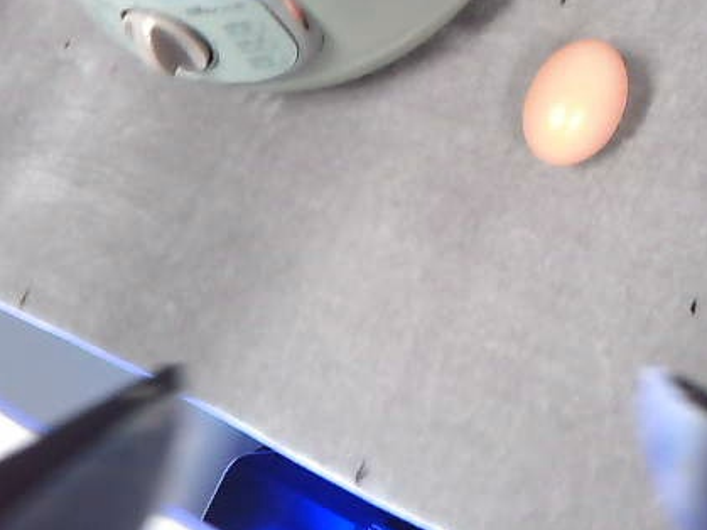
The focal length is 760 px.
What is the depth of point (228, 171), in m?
0.41
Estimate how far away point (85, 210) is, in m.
0.43
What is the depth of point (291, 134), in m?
0.41
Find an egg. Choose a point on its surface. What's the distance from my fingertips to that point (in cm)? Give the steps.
Where the fingertips would meet: at (415, 382), depth ≈ 13.4 cm
Egg: at (577, 95), depth ≈ 33.3 cm
Ahead = object depth - fingertip depth = 33.3 - 13.4 = 19.9 cm
Right of the fingertips ≈ 7.1 cm
Down from the fingertips ≈ -8.7 cm
Distance = sqrt(ahead^2 + right^2 + down^2) = sqrt(19.9^2 + 7.1^2 + (-8.7)^2) = 22.8 cm
